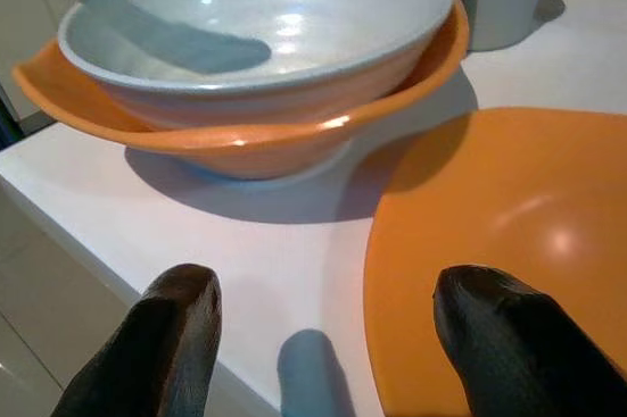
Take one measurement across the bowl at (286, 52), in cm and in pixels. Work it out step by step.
Actual size ≈ 13.2 cm
Edge pixels: (63, 52), (421, 52)
Apparent size = 421 - 63 = 358 px
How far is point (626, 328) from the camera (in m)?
0.144
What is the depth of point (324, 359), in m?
0.151
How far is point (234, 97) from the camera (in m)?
0.132
